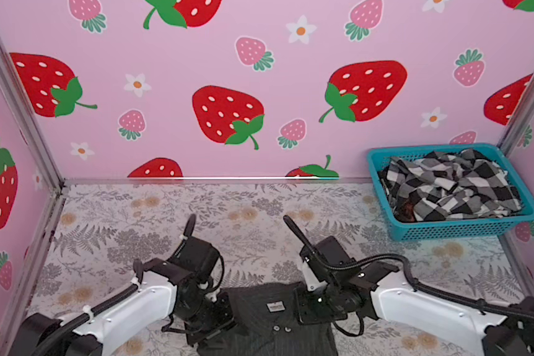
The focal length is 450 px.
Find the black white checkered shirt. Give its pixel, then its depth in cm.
(422, 187), 107.9 cm
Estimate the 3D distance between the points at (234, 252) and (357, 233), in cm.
31.0
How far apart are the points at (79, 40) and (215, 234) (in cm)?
52.6
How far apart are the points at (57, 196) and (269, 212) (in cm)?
59.1
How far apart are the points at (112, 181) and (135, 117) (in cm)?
23.0
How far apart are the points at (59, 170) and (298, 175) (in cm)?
66.2
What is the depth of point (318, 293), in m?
0.796
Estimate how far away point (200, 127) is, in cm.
114.9
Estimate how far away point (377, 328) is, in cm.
95.4
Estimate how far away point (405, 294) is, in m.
0.607
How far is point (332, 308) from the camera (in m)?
0.767
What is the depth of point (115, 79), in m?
1.042
